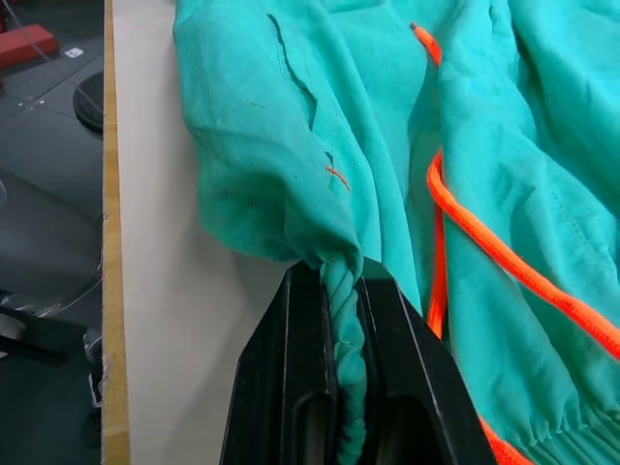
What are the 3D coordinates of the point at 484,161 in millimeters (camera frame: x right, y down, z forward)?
(57, -22, 124)

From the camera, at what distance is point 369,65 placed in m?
0.167

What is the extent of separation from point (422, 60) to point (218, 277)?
0.426 ft

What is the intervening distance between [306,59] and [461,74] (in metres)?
0.062

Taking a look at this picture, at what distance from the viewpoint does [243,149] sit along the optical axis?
0.286ft

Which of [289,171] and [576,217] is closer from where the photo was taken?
[289,171]

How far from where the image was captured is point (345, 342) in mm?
64

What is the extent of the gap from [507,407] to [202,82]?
117 millimetres

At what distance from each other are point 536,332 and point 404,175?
6.6 cm

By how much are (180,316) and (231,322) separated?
0.016 metres

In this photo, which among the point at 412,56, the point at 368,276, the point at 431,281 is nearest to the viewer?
the point at 368,276

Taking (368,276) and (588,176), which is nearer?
(368,276)

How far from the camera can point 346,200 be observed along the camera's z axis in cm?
10.6

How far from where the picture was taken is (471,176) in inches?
4.71

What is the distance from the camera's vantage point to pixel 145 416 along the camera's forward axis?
0.102 m

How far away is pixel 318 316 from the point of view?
65mm

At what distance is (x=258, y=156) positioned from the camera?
0.278 ft

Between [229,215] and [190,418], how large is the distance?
0.182ft

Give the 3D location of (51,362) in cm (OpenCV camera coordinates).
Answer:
(-56.2, 29.1, 82.1)

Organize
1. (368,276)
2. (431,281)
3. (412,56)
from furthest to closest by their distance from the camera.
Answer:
1. (412,56)
2. (431,281)
3. (368,276)

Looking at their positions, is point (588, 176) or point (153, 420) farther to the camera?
point (588, 176)

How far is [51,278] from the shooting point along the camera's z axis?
31.6 centimetres

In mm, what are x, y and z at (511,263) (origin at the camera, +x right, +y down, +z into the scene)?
(54, 9, 101)
